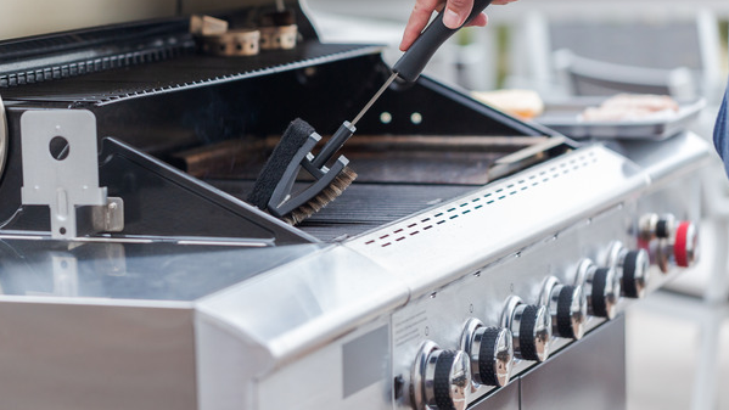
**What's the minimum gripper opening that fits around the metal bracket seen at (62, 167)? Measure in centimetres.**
Roughly 7.4 centimetres.

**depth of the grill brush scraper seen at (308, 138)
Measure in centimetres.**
Roughly 178.3 centimetres.

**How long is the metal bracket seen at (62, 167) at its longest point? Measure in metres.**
Roughly 0.127 metres.

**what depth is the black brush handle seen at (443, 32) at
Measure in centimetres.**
Roughly 187.8 centimetres.

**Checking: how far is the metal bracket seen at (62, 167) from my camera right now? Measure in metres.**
Roughly 1.739 metres.

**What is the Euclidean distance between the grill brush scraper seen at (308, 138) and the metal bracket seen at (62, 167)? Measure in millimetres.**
Roughly 249 millimetres.

